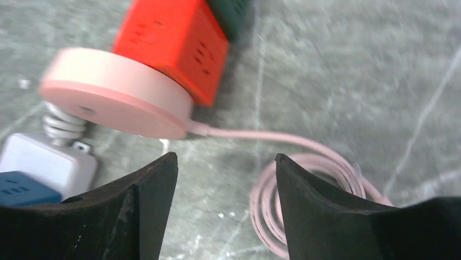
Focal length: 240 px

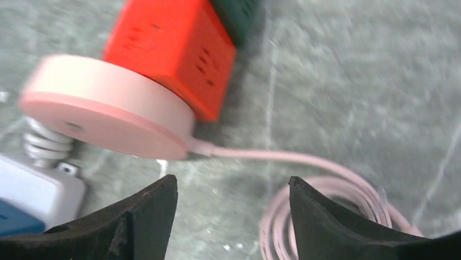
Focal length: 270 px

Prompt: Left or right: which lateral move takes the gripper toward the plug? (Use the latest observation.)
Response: left

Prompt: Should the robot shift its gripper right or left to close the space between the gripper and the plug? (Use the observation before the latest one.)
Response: left

